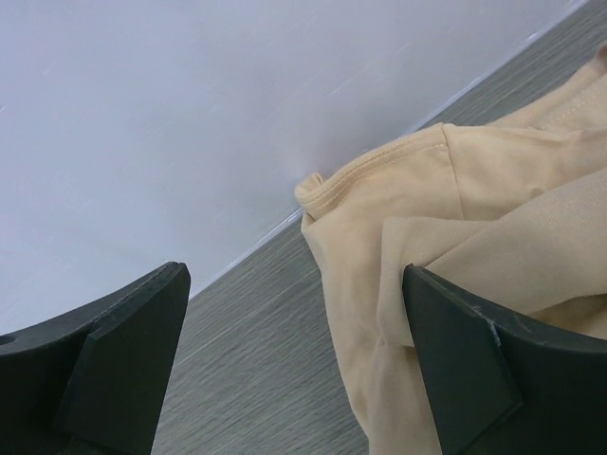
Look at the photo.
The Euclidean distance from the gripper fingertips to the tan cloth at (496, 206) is 100 mm.
